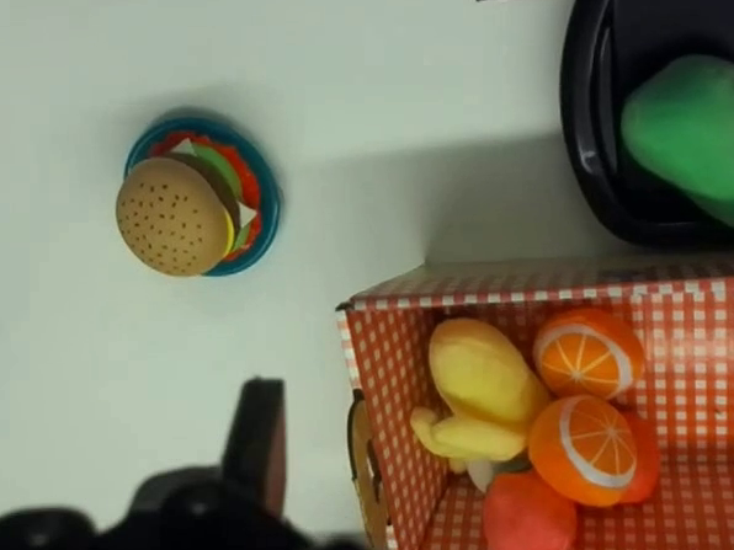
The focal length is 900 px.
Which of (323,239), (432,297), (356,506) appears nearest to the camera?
(432,297)

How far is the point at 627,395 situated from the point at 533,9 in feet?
0.735

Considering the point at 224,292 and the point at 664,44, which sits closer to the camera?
the point at 664,44

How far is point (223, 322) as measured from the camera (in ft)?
1.912

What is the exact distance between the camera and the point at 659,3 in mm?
447

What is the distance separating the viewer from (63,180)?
569 mm

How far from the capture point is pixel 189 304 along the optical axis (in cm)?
58.3

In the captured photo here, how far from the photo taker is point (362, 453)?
0.446 m

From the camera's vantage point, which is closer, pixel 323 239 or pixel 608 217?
pixel 608 217

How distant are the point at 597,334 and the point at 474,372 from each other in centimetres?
6.8

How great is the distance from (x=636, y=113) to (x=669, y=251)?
0.087m

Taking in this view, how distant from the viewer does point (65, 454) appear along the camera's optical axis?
26.11 inches

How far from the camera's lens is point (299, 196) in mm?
535

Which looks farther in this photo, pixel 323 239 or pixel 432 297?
pixel 323 239

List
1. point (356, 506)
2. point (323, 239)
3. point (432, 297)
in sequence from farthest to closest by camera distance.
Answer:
point (356, 506) → point (323, 239) → point (432, 297)

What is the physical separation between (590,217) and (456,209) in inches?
2.91

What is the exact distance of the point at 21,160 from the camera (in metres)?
0.570

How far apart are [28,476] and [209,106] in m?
0.341

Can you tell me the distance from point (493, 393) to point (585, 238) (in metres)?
0.104

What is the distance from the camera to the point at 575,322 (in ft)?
1.576

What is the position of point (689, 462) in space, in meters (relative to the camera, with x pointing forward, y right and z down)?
(0.535, 0.190, 0.111)

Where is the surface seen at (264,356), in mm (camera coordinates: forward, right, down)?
(586, -67, 53)

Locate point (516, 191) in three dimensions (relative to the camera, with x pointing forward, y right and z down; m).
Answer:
(0.503, 0.083, -0.046)
